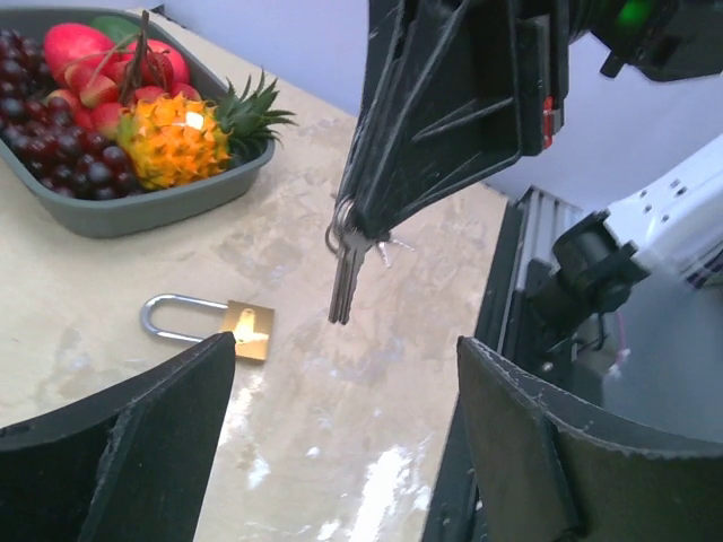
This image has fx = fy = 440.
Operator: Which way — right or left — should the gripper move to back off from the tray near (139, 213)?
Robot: Right
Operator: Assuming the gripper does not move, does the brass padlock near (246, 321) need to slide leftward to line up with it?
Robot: No
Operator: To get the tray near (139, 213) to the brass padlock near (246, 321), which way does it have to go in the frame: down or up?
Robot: Down
